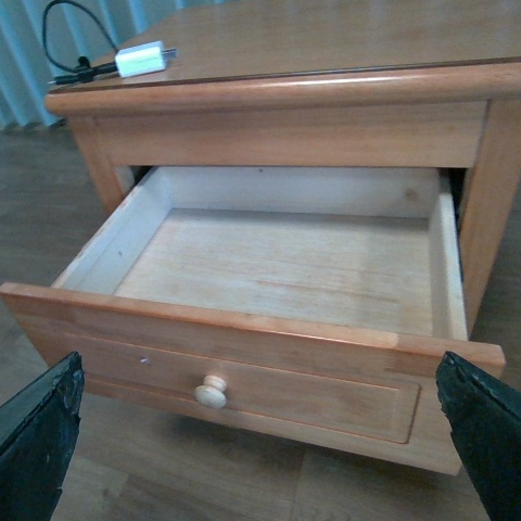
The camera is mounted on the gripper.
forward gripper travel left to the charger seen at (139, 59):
417 mm
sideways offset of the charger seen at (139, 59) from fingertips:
Left 89 mm
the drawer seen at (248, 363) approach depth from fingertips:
161 mm
